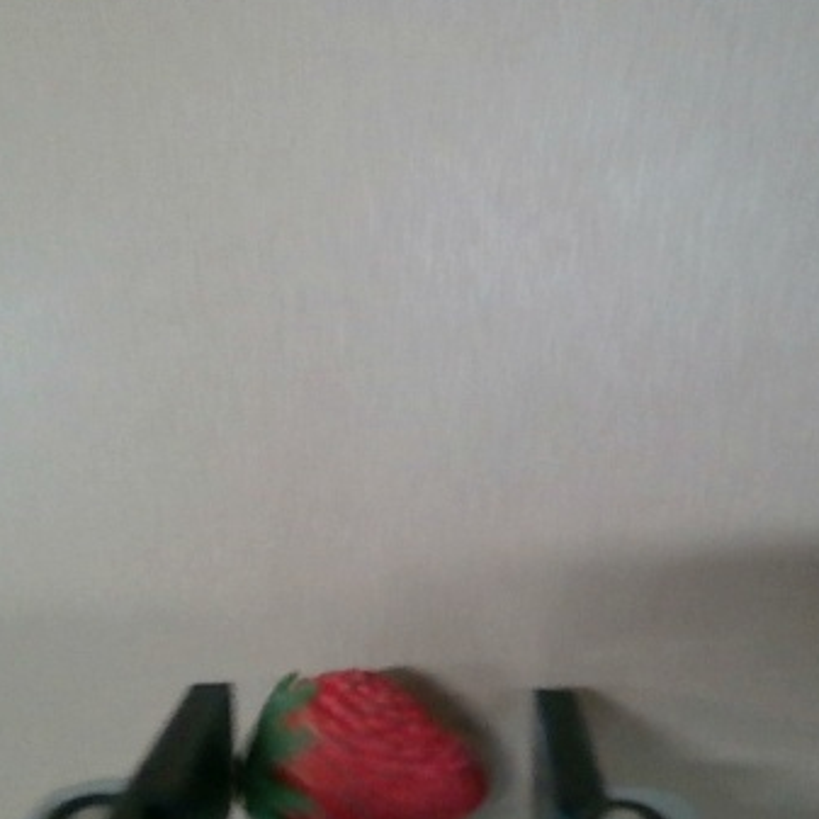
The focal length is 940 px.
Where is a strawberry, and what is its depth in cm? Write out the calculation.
Location: (353, 774)
Edges: (248, 811), (433, 718)
Apparent span = sqrt((433 - 248)^2 + (811 - 718)^2) = 207 px
Actual span: about 3.3 cm
Distance = focal length * actual span / apparent span = 940 * 3.3 / 207 = 15.0 cm
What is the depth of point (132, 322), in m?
0.20
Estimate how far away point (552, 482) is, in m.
0.16
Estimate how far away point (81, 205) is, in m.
0.20
